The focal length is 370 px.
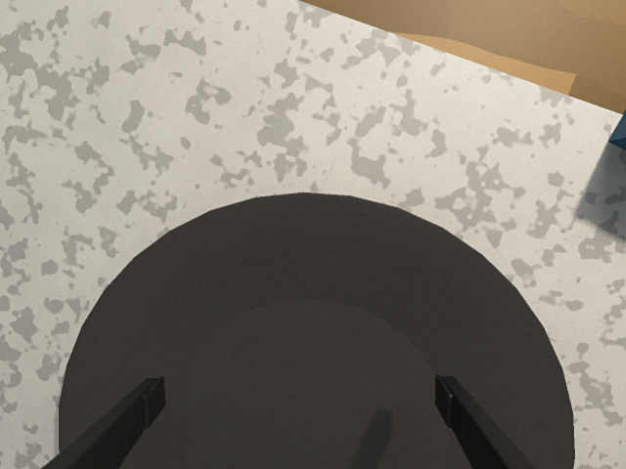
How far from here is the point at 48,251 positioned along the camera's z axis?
0.186 m

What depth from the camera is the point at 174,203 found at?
18.1 cm

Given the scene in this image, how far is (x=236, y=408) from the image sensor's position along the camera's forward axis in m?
0.185

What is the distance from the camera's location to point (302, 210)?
0.162 metres

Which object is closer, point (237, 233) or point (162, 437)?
point (237, 233)

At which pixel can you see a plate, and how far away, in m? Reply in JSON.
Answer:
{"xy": [315, 343], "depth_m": 0.179}

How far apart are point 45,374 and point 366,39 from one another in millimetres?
231

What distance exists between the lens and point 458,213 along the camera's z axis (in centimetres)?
17.4

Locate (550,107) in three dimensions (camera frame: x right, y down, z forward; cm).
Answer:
(10.8, -5.7, 16.8)

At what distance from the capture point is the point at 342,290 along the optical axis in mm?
174

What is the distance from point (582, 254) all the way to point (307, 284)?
0.129 meters

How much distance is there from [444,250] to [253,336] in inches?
3.86

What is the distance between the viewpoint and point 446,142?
0.563 feet

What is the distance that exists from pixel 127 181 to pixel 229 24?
0.088 metres

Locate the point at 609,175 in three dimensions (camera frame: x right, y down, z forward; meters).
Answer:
(0.136, -0.027, 0.169)

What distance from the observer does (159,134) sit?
0.584 ft
